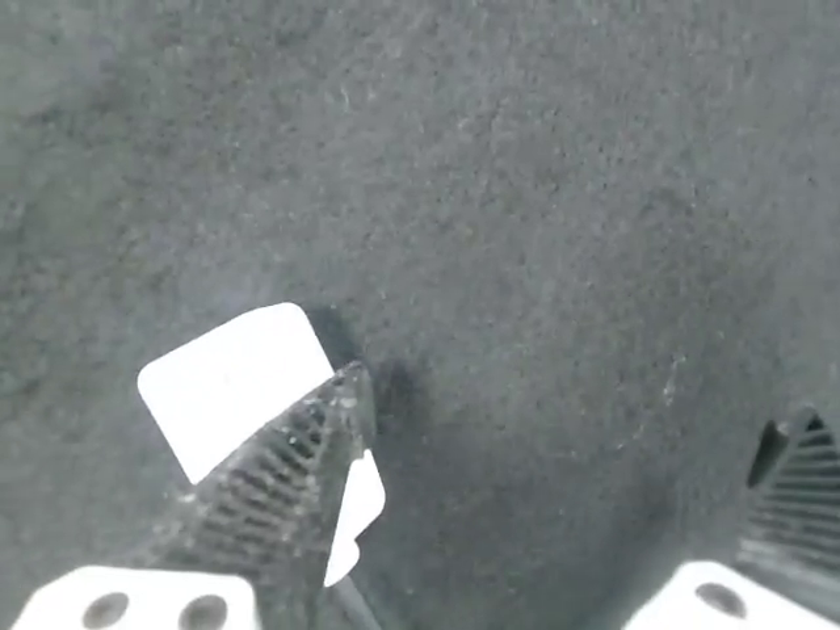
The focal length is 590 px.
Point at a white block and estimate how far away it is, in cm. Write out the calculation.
Position in the image: (234, 383)
Edge pixels: (161, 430), (318, 339)
Size in pixels = √((318 − 161)² + (430 − 339)²) = 181 px
Actual size ≈ 3.7 cm
Depth = focal length × actual size / size in pixels = 590 × 3.7 / 181 = 12.1 cm
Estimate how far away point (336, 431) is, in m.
0.105
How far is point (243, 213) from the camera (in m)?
0.125
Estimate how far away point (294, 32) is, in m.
0.124
